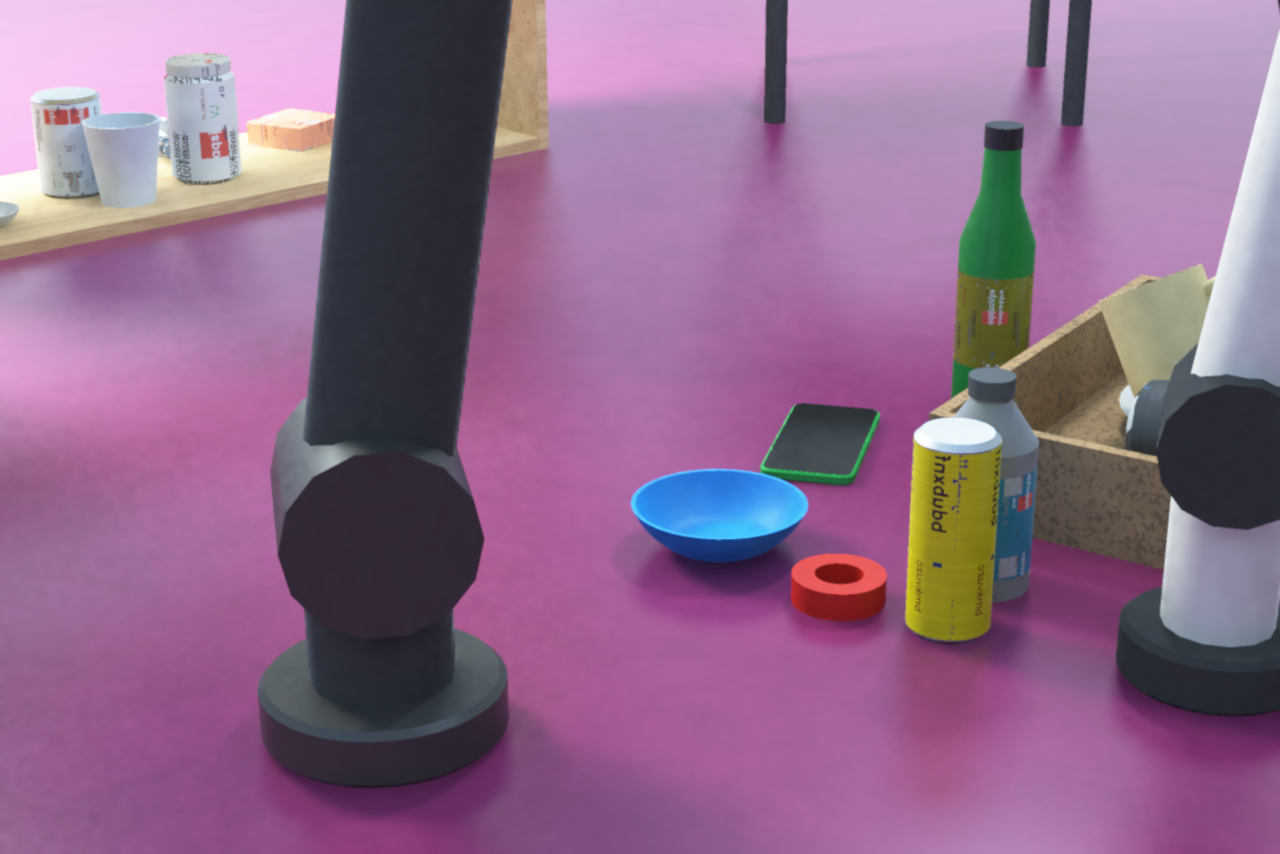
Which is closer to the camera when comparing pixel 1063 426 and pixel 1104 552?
pixel 1104 552

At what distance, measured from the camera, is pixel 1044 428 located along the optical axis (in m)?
1.60

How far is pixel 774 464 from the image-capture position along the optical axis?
1.52 meters

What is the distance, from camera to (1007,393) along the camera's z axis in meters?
1.29

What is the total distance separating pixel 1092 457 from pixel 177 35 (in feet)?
7.29

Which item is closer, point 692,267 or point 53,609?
point 53,609

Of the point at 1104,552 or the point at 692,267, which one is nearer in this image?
the point at 1104,552

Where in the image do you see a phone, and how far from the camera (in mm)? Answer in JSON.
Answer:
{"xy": [821, 444], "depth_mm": 1561}

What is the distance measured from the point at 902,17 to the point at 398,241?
8.032 ft

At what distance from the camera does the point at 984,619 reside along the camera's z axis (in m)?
1.27

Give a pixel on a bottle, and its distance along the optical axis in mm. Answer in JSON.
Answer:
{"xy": [994, 263], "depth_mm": 1591}

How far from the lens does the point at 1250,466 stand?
3.713 feet

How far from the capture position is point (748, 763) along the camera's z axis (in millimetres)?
1136

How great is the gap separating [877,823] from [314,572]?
32.5 centimetres

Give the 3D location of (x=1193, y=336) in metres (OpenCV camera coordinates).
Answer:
(0.409, -0.067, 1.506)

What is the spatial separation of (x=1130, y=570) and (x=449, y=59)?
2.039 ft

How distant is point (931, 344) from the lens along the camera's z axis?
1.80 metres

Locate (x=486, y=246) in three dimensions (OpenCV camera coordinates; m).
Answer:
(-0.158, -0.186, 2.103)

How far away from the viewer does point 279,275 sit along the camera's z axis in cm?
201.1
